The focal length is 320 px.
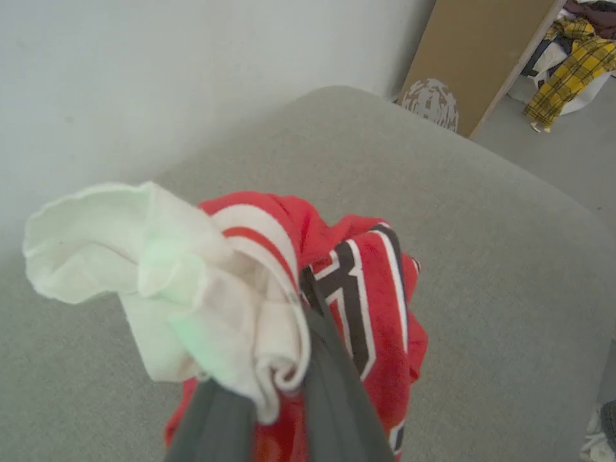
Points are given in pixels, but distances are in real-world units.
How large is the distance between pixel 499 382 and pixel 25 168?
0.549 m

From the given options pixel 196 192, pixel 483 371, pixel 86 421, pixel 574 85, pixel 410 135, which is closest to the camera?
pixel 86 421

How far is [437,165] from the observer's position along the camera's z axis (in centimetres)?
38.7

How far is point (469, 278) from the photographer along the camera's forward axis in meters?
0.301

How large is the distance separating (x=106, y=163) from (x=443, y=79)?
85.7 centimetres

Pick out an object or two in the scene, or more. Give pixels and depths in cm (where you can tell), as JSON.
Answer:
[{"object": "brown cardboard panel", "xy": [479, 51], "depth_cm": 77.1}, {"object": "garment", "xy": [357, 289]}]

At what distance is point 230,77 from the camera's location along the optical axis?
538mm

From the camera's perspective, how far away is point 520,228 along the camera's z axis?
1.145ft

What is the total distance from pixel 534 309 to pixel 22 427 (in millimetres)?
409

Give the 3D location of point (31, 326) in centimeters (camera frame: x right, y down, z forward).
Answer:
(-21.0, 7.4, 22.6)

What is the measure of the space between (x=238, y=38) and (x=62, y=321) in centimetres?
47.5

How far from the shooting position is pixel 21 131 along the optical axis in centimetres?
33.8

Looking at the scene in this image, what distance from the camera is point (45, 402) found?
19.8cm

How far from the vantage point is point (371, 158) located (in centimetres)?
37.7

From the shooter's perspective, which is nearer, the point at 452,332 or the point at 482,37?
the point at 452,332

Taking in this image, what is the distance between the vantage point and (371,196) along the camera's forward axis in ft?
1.106

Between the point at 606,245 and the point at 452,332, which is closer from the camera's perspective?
the point at 452,332

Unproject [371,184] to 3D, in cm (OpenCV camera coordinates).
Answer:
(6.8, -5.0, 34.8)
